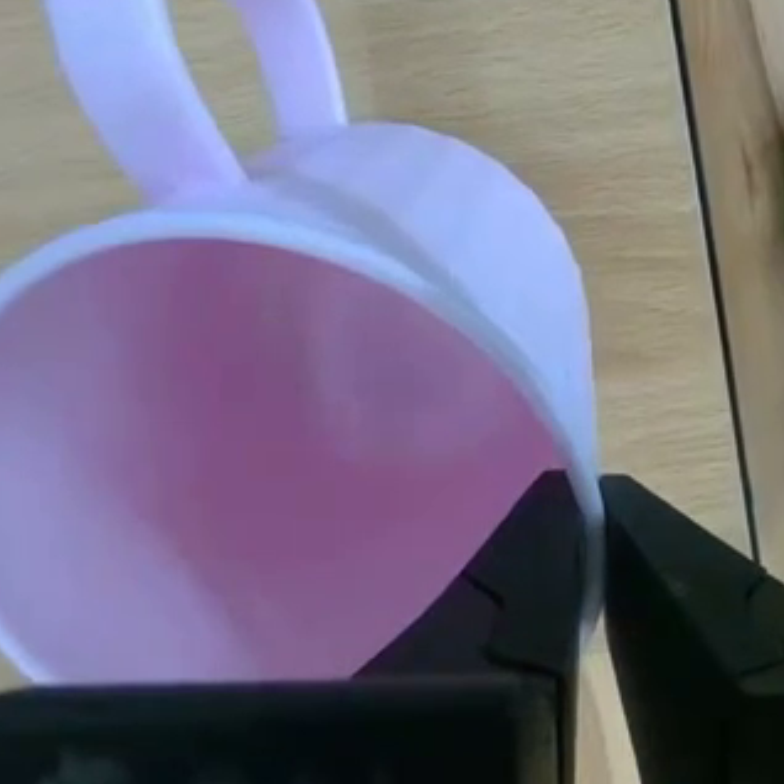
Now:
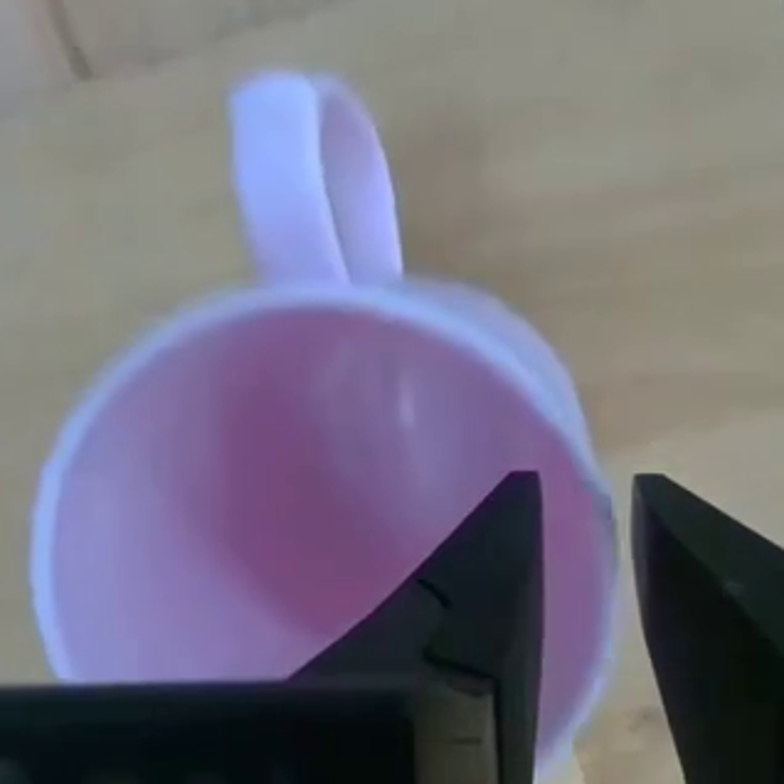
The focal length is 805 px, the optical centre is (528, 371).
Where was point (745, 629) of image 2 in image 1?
on the gripper
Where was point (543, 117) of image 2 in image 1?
[382, 13]
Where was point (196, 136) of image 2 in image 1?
[8, 0]
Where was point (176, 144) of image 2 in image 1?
out of view
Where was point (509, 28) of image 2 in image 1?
out of view
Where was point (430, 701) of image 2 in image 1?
on the gripper
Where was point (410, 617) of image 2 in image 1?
on the gripper
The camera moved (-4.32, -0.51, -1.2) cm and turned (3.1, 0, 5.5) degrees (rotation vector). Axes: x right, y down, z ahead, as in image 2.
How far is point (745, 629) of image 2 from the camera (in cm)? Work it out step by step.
Same point in image 1: it moves with the camera, so can't triangulate
Depth by eye: about 7.0 cm
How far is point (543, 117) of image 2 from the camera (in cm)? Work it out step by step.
Same point in image 1: (382, 13)
Lens distortion: small
With the camera's turn undone = (382, 13) rotated by (-3.1, 0, -5.5) degrees = (354, 79)
Shift in x = 354 - 543 = -189 px
Pixels from centre = 354 - 528 = -174 px
Depth = (focal length * move right - pixels from centre * move ahead) / shift = (805 * (-4.32) - (-174) * (-1.2)) / (-189) = (-3477.6 - 208.8) / (-189) = -3686.4 / (-189) = 19.5 cm
